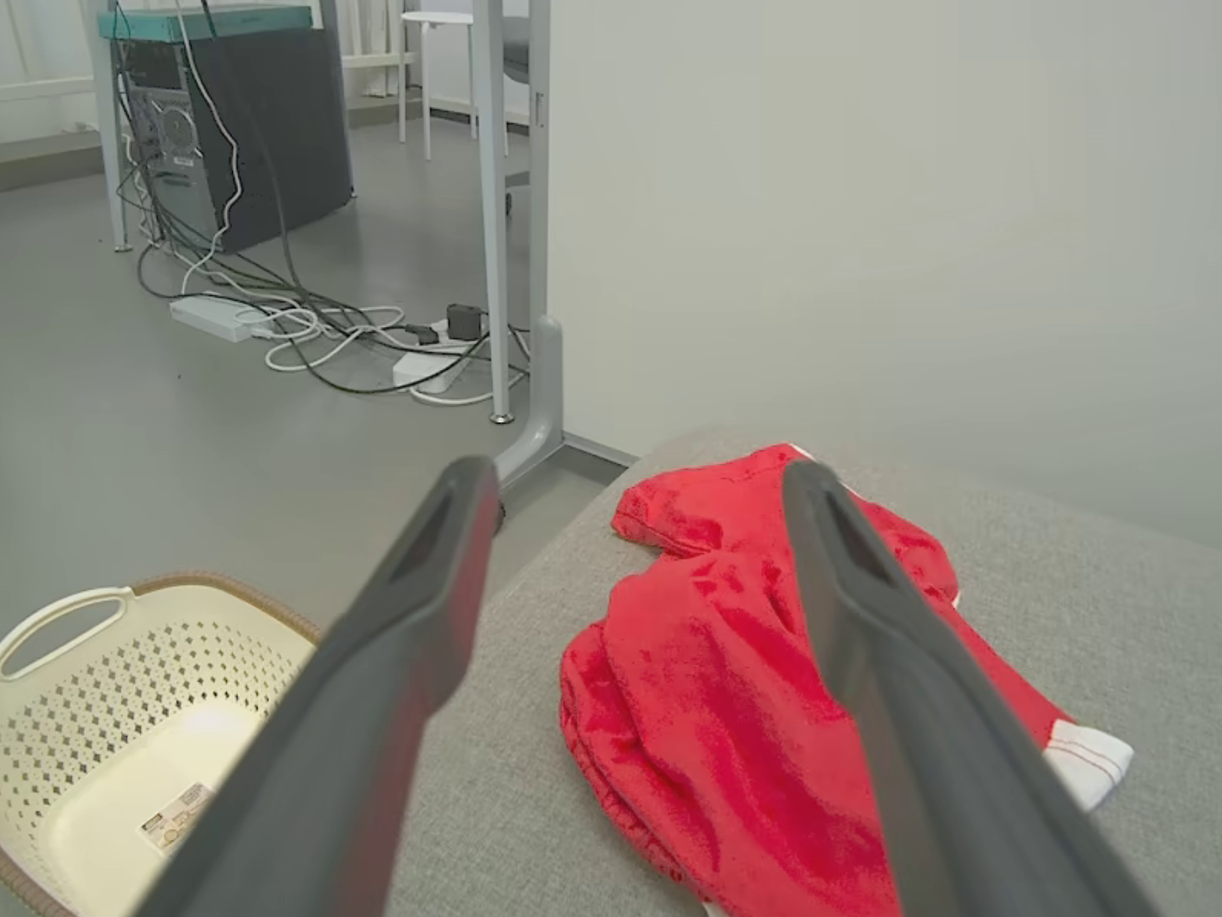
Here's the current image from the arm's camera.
Estimate how far the computer tower at column 277, row 102 lies from the cream perforated laundry basket at column 86, row 742 in the physical scene. Measure in cm. Format: JSON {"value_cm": 142.9}
the computer tower at column 277, row 102 broader than 80 cm
Format: JSON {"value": false}
closer one? the cream perforated laundry basket at column 86, row 742 / the garment at column 714, row 742
Format: JSON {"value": "garment"}
